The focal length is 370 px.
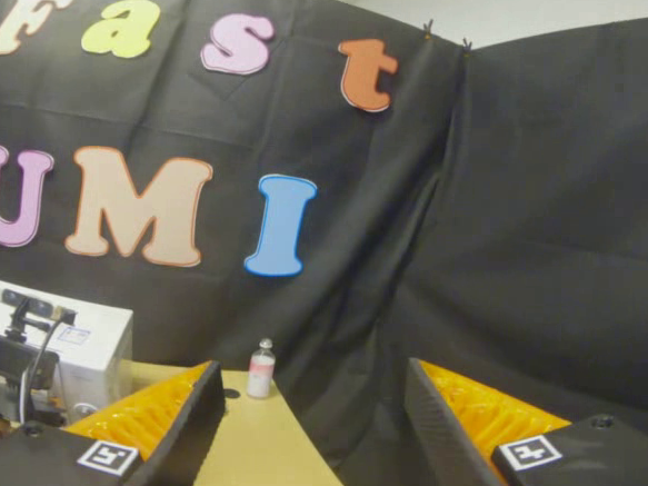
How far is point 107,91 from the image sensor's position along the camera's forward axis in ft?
2.387

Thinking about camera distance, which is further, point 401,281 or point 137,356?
point 401,281

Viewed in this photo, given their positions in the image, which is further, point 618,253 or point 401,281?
point 401,281

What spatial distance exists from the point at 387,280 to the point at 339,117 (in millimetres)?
596

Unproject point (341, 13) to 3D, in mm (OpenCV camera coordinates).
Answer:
(62, -807, 897)

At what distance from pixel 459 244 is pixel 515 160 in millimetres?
309

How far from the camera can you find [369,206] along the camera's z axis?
40.85 inches

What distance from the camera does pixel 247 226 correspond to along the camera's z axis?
946 millimetres

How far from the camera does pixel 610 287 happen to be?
22.17 inches

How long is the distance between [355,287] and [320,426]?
0.644 m

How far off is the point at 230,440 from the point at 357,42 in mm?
1242

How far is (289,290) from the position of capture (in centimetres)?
103.9

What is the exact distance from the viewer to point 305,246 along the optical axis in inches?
40.35

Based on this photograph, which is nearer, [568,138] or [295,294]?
[568,138]

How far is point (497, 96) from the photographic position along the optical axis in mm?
903

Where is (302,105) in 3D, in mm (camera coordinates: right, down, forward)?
(-57, -431, 914)

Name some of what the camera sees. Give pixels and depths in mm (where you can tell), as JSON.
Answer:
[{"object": "microwave oven", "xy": [18, 341]}, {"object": "small bottle", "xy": [260, 367], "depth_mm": 861}]

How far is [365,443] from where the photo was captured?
115.2 cm
